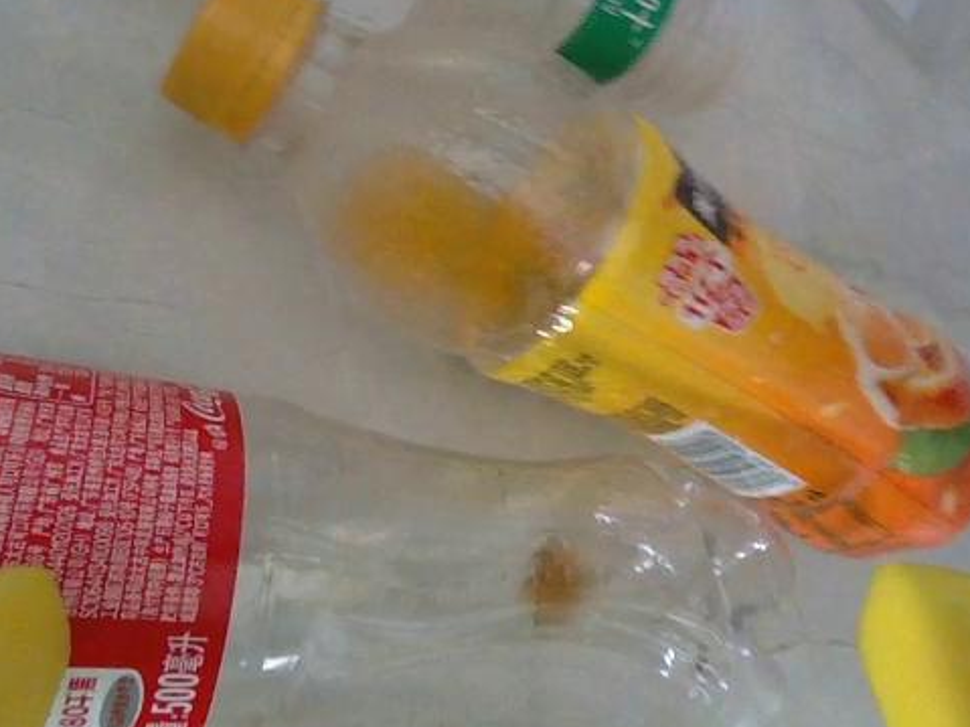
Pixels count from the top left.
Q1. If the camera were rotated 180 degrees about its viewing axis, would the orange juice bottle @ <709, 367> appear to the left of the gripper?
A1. Yes

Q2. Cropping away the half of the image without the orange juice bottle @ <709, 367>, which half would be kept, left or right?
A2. Right

